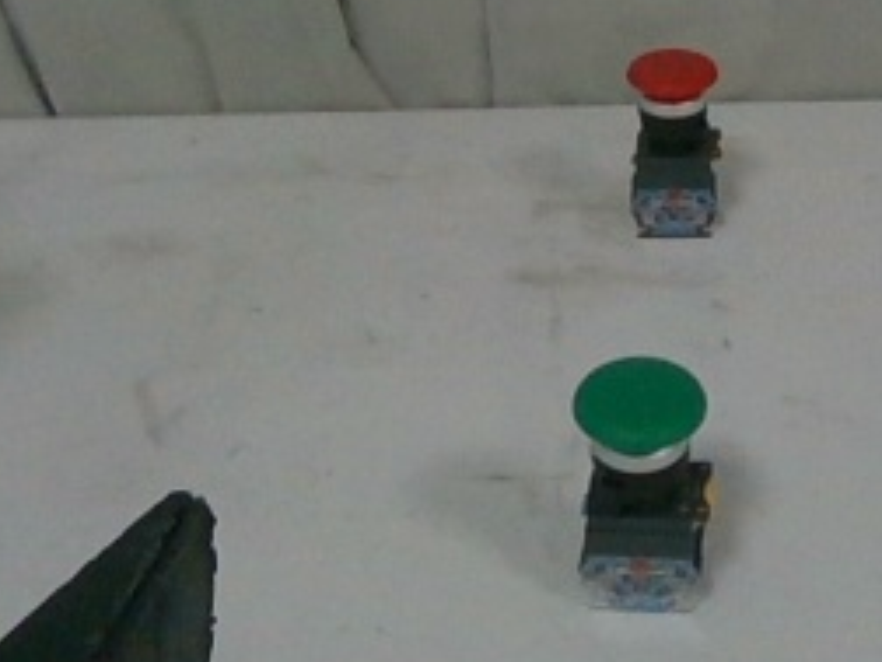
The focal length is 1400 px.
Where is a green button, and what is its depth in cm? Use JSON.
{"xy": [635, 404], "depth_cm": 39.5}
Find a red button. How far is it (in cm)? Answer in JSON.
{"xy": [666, 78], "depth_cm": 57.5}
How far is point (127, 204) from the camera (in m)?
0.640
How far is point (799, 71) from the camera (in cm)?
68.8
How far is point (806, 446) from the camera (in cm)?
48.7
